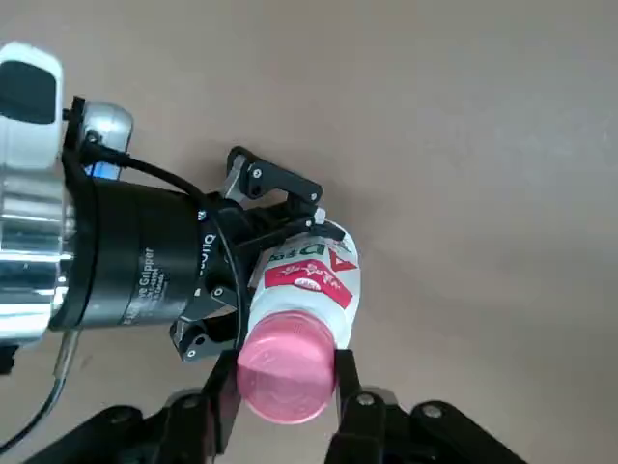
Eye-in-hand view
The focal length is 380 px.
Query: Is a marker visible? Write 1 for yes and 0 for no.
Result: 0
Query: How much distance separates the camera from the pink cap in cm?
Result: 13.7 centimetres
